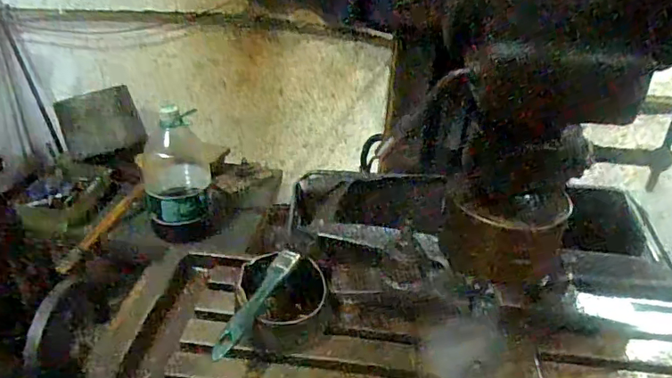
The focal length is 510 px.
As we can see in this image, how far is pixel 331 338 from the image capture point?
1.930 ft

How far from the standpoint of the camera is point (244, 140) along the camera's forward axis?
1.744 metres

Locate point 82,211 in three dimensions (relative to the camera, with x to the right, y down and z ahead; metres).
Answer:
(-0.732, 0.066, 1.459)

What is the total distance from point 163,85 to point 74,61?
1.044 feet

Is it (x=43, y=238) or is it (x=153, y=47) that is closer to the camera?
(x=43, y=238)

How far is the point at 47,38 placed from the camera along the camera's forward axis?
1705 mm

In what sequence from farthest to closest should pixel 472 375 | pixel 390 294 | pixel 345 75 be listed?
pixel 345 75 > pixel 390 294 > pixel 472 375

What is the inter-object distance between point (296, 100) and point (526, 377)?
1.281 meters

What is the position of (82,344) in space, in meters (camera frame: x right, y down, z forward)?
(-0.316, 0.194, 0.629)

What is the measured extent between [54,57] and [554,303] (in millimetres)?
1781

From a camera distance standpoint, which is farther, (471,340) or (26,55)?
(26,55)

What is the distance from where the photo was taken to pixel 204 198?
4.529ft

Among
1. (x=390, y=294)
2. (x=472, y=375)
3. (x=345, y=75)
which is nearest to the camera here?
(x=472, y=375)

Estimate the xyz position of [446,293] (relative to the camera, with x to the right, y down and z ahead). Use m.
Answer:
(0.131, 0.124, 0.596)

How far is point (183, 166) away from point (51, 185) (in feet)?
1.352

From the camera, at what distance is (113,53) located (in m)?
1.733

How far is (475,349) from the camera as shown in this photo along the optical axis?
55.8 centimetres

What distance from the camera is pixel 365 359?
574 mm

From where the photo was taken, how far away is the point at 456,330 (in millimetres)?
576

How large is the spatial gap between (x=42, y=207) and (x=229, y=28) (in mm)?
763

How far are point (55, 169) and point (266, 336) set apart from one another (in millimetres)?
1134

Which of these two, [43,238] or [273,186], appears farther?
[273,186]

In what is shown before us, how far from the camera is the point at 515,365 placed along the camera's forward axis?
0.546m
